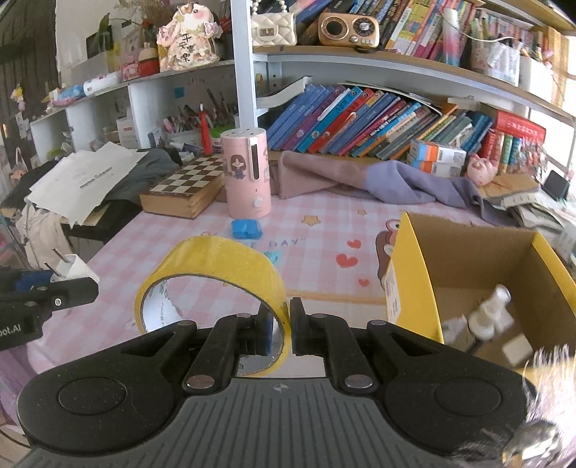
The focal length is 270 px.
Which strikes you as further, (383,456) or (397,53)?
(397,53)

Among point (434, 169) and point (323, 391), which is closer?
point (323, 391)

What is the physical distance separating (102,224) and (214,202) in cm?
27.2

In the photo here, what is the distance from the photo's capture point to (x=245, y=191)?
477 mm

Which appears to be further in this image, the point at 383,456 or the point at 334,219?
the point at 334,219

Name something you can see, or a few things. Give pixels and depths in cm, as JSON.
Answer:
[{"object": "yellow cardboard box", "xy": [414, 284], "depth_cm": 23.5}]

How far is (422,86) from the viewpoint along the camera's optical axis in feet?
2.10

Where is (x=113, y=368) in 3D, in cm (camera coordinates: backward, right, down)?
(-5.3, -4.2, 3.3)

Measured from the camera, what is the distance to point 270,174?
618 millimetres

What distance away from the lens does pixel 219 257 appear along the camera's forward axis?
4.88 inches

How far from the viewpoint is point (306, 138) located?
681mm

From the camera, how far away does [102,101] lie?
2.963ft

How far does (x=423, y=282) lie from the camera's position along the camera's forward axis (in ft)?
0.69

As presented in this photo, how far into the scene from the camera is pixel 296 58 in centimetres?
59.7

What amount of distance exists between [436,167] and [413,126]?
123mm

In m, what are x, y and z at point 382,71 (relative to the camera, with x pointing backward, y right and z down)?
(-0.662, 0.315, -0.517)

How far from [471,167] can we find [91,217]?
933 millimetres

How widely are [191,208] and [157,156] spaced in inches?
9.88
